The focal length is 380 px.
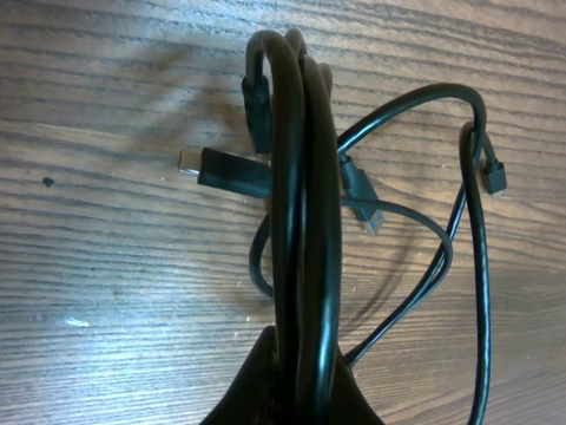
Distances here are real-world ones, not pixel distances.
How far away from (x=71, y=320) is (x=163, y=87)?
4.20 inches

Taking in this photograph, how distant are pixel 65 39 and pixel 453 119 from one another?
185 mm

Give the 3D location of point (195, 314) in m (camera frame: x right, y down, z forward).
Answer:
(-0.043, 0.050, 0.191)

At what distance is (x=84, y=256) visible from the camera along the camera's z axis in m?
0.162

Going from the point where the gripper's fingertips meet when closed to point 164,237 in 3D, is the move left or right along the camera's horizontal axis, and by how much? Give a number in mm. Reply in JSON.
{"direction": "left", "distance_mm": 56}

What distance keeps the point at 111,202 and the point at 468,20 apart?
0.192 metres

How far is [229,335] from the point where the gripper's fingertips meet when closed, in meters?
0.116

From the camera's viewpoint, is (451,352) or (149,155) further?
(451,352)

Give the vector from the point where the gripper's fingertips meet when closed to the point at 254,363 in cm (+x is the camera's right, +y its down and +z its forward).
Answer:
(-0.9, -0.5, -2.2)

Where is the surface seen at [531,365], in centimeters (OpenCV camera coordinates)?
(23.2, 14.3, 34.3)

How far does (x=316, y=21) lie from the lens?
162 millimetres

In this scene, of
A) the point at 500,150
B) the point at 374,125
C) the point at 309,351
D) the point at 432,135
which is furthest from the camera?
the point at 500,150

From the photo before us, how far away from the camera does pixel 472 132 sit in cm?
21.2

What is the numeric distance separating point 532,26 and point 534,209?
0.407 feet

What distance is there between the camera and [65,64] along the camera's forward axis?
137 millimetres

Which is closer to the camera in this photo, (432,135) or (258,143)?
(258,143)

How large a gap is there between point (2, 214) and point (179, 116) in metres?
0.074

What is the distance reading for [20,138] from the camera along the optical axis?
0.459ft

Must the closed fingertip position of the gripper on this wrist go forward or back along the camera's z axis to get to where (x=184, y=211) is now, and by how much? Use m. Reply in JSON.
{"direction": "forward", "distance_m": 0.076}

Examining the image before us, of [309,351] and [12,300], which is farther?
[12,300]

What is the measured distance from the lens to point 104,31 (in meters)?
0.137

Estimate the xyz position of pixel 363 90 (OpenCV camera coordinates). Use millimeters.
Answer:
(39, -59, 182)

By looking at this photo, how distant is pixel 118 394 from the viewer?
19.0cm

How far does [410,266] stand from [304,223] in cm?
19.2

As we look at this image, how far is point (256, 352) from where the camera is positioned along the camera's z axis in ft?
0.260

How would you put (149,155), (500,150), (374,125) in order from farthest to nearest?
1. (500,150)
2. (374,125)
3. (149,155)

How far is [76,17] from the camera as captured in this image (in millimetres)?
133
